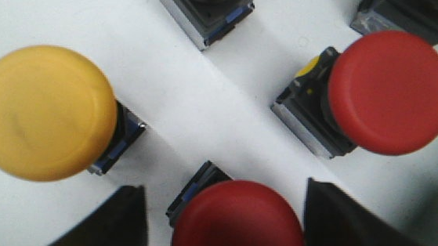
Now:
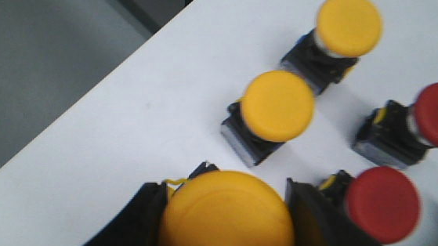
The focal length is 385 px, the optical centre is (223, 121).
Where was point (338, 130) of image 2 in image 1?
out of view
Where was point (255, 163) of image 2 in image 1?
[205, 42]
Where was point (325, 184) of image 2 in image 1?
[304, 69]
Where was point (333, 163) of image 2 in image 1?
[321, 45]
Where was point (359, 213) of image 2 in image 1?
[345, 104]
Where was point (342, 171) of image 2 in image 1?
[329, 48]
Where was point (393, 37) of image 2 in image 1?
out of view
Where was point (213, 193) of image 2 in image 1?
moved
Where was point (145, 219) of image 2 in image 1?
on the gripper
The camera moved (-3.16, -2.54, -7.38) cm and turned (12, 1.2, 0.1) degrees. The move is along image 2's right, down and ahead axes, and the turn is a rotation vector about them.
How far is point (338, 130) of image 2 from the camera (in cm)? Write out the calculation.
Same point in image 1: out of view, so can't triangulate
Estimated depth ≈ 27.8 cm
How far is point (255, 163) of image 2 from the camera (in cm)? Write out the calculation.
Same point in image 1: (205, 42)
Lens distortion: small
With the camera's turn undone = (205, 42) rotated by (-12, -1.2, -0.1) degrees = (197, 124)
Disparity in x = 197 − 255 = -58 px
Pixels from centre = 197 − 223 = -26 px
Depth = (focal length × move right − pixels from centre × move ahead) / disparity = (385 × (-3.16) − (-26) × (-7.38)) / (-58) = (-1216.6 − 191.88) / (-58) = -1408.48 / (-58) = 24.3 cm
